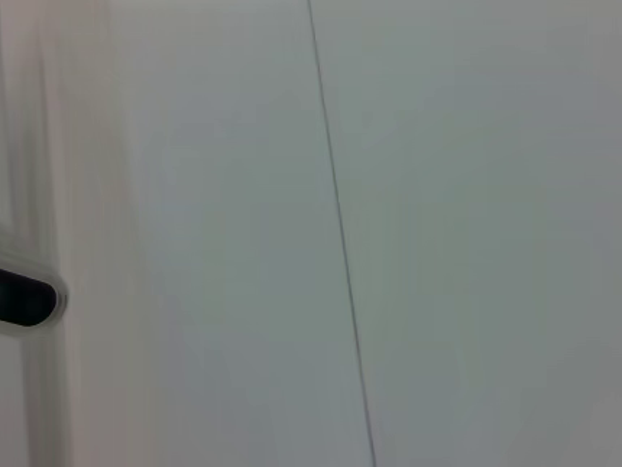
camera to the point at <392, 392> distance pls Approx. 57.3 cm
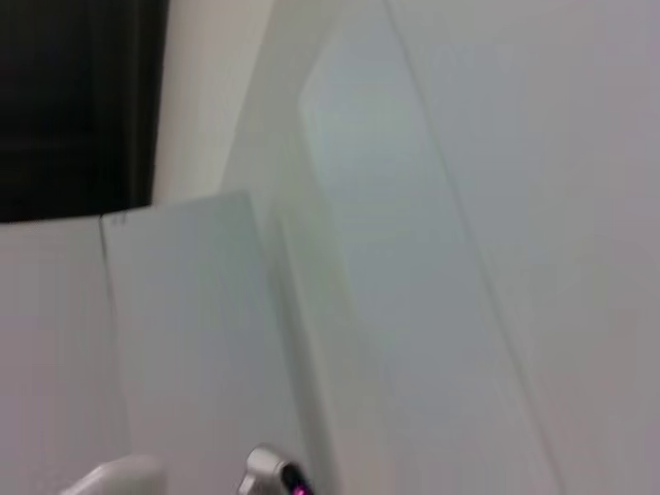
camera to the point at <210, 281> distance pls Approx. 147.8 cm
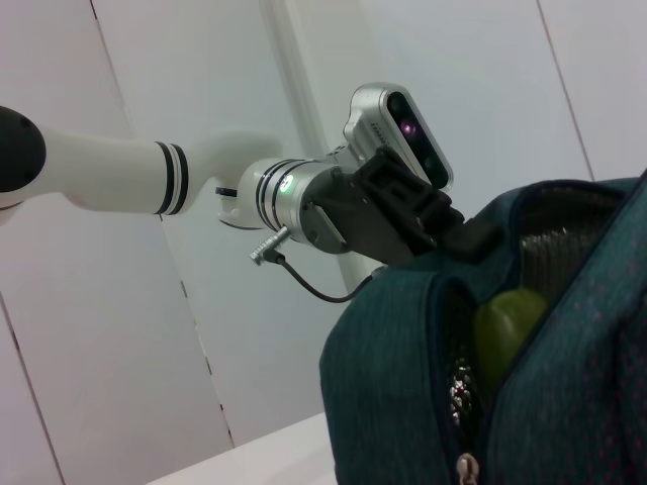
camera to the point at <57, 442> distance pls Approx. 138.9 cm
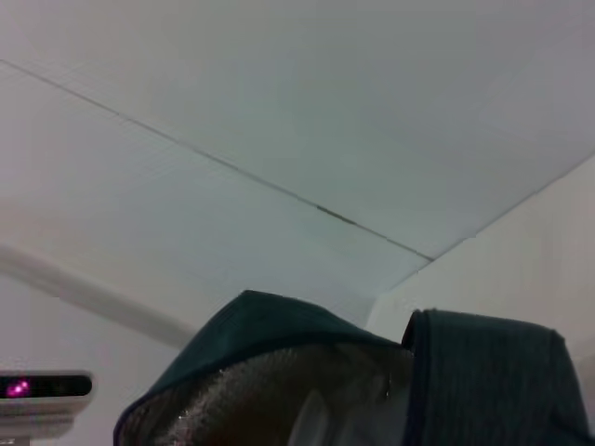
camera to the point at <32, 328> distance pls Approx. 124.6 cm
